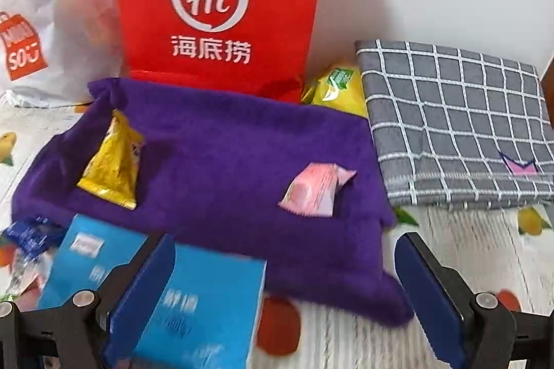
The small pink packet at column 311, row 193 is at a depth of 30 centimeters.
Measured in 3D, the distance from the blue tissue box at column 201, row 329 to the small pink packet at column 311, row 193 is 17 centimeters.
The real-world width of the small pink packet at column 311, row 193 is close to 4 centimeters.
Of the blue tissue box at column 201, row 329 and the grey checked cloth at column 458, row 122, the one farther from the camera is the grey checked cloth.
